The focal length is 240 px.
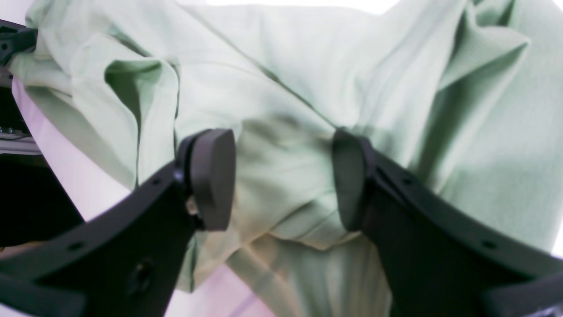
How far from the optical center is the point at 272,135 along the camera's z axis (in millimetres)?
152

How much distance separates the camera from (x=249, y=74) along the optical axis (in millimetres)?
159

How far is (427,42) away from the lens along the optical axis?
0.123 metres

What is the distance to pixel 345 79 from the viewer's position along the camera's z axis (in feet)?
0.459

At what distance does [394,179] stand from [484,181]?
0.075 metres

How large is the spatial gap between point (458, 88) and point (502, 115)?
2.4 centimetres

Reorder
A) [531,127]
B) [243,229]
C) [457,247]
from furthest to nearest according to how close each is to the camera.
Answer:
1. [243,229]
2. [531,127]
3. [457,247]

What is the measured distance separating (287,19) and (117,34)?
15.0cm

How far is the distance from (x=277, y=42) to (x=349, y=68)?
4.8 centimetres

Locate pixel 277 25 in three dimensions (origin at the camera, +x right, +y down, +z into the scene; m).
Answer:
(-0.003, -0.084, 0.152)

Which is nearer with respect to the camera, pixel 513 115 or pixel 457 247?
pixel 457 247

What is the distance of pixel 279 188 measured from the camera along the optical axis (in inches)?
5.67

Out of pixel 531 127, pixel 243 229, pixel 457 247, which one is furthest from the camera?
pixel 243 229

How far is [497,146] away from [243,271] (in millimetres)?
164

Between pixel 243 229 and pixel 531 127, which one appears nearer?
pixel 531 127

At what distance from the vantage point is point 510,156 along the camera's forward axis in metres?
0.113

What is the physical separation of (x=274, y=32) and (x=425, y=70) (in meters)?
0.090

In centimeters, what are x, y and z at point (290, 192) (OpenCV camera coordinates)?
(0.4, 2.0, 14.3)

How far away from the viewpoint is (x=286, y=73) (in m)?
0.150

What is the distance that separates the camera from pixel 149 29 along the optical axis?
18.8 cm

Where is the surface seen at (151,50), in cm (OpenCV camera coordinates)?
(-10.2, -8.4, 18.7)

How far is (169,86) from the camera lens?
0.180 metres

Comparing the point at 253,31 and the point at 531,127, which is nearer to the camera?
the point at 531,127
